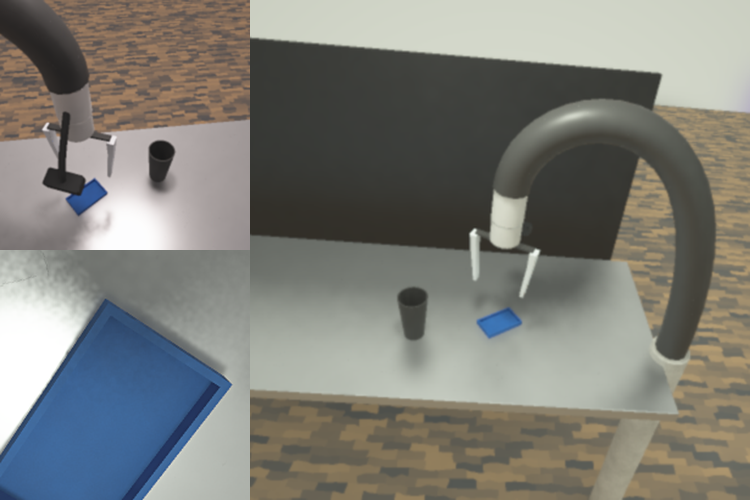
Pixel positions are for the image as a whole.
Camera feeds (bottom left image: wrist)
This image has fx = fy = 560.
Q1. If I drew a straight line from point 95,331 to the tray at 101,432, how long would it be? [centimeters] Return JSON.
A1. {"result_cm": 4.5}

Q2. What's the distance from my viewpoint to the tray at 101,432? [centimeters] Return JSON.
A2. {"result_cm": 22.9}

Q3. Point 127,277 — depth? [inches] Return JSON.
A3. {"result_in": 8.5}

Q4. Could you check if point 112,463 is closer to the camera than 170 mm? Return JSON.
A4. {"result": false}

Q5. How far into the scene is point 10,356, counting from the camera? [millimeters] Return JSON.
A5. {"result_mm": 219}

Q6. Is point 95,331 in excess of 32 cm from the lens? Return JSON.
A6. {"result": false}

